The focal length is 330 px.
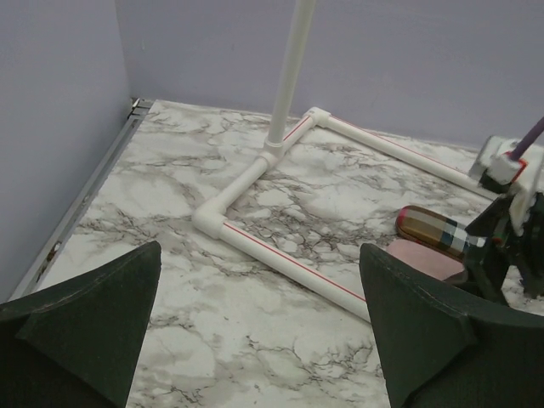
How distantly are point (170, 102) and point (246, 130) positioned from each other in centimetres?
18.0

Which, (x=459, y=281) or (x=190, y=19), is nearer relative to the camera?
(x=459, y=281)

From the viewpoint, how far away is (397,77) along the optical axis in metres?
0.673

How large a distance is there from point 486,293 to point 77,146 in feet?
1.905

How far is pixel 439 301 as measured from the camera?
8.2 centimetres

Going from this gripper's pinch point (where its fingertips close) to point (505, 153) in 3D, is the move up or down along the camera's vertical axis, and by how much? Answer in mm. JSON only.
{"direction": "up", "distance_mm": 64}

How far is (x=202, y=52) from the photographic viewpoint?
652 mm

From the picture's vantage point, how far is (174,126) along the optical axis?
0.642m

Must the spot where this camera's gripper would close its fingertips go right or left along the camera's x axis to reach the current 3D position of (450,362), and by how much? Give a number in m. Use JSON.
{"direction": "right", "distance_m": 0.045}

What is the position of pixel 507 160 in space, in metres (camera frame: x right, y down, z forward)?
(0.189, -0.039, 0.268)

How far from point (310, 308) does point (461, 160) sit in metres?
0.525

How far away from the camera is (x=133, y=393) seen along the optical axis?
1.055 ft

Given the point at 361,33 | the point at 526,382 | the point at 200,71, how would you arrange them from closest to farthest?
the point at 526,382 → the point at 361,33 → the point at 200,71

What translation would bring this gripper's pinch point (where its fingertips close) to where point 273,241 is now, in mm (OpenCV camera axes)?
(4, 30, 331)

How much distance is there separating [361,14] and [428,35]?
133mm

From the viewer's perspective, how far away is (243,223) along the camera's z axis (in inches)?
19.52

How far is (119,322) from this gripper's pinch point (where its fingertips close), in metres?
0.063

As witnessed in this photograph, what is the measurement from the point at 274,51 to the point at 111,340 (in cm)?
64.9

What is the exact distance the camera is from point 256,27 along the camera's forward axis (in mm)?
618

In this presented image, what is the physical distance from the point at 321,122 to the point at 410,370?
65.7 cm

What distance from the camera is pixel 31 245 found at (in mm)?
433

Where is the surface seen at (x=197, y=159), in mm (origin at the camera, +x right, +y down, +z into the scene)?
(-135, -86, 584)

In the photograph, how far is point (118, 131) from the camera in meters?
0.668

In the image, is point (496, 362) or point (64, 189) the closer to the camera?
point (496, 362)

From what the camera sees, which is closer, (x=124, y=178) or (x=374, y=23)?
(x=124, y=178)

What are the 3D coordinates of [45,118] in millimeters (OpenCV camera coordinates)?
(-305, -119, 437)

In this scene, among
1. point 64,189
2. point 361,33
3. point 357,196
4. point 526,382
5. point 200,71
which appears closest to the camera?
point 526,382
